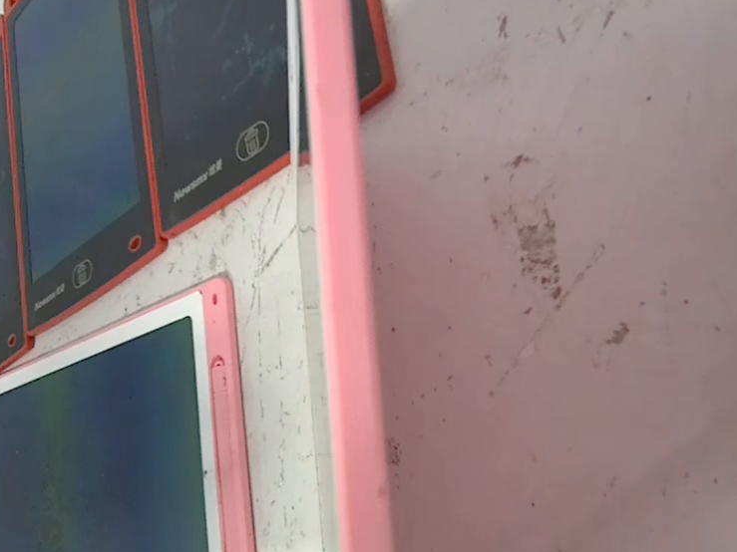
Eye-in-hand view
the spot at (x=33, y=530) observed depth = 39.0cm
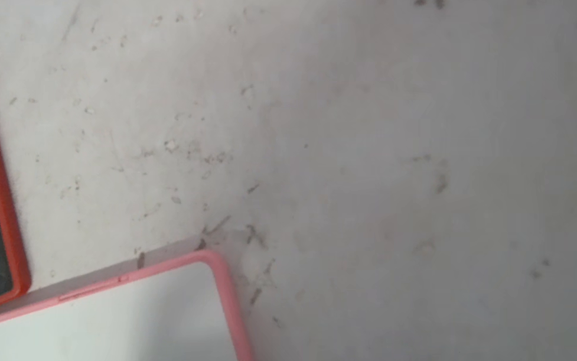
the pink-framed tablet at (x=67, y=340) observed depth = 11.3cm
